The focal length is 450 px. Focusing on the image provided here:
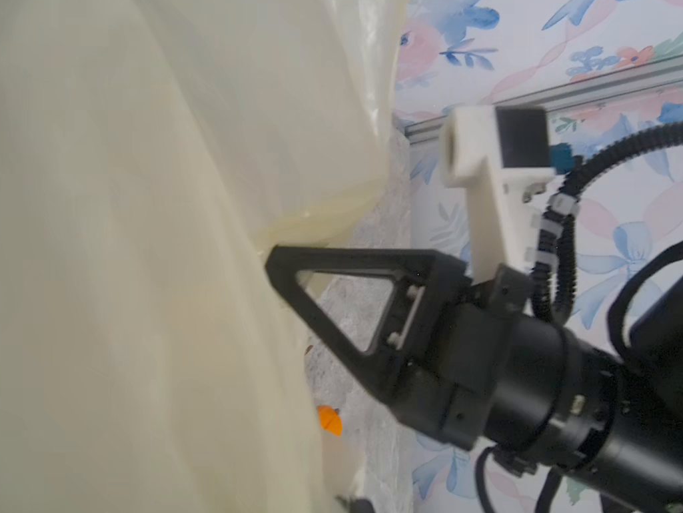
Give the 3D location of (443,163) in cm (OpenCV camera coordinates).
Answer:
(4.9, -4.2, 21.5)

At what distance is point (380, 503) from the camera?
26.77 inches

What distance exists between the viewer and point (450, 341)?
0.542ft

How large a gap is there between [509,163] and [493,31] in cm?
53.7

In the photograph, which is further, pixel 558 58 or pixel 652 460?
pixel 558 58

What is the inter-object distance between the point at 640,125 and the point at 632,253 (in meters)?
0.20

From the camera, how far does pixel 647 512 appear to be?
0.19 m

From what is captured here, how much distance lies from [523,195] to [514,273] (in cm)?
5.5

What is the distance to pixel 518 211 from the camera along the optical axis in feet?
0.66

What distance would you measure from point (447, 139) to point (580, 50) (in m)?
0.61

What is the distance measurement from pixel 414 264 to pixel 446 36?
568mm

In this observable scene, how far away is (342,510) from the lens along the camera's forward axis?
0.09 meters

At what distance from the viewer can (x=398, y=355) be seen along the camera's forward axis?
0.19 metres

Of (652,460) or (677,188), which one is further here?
(677,188)

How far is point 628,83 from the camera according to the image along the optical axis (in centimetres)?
71.9

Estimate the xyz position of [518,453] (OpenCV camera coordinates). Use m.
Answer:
(0.078, 0.080, 0.192)

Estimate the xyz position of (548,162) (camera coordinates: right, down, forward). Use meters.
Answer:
(0.096, -0.040, 0.205)

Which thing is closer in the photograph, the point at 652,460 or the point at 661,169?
the point at 652,460

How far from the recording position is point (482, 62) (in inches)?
28.15

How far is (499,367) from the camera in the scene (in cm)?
16.1

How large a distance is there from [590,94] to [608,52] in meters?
0.08
